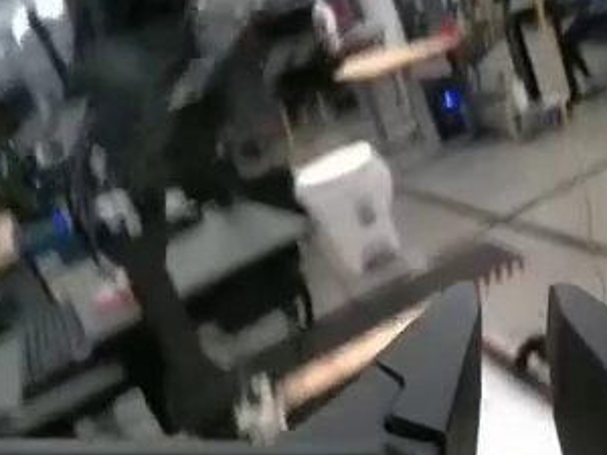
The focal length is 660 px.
Operator: Of the spot at column 340, row 336 and the spot at column 160, row 330, which is a longer way from the camera?
Robot: spot at column 340, row 336
Operator: Of the spot at column 529, row 19 and the spot at column 448, row 435, which is a longer way from the camera?
Robot: spot at column 529, row 19
Operator: Of the spot at column 239, row 239 and the spot at column 120, row 59, which is a longer way from the camera?
Robot: spot at column 239, row 239
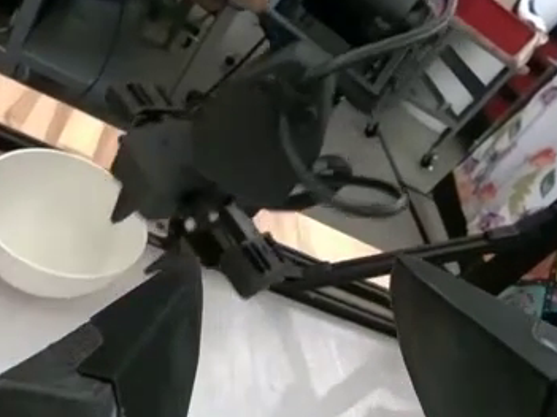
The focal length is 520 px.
Operator: Of the spot at column 181, row 16 and the spot at column 343, row 382, which is a longer way from the camera?
Robot: spot at column 181, row 16
Operator: Of the spot at column 522, row 189 and the spot at column 221, row 317, which is a longer way from the camera?
Robot: spot at column 522, row 189
Operator: Of the spot at column 486, row 197 and the spot at column 468, row 94, which is a longer way from the camera?
Robot: spot at column 468, row 94
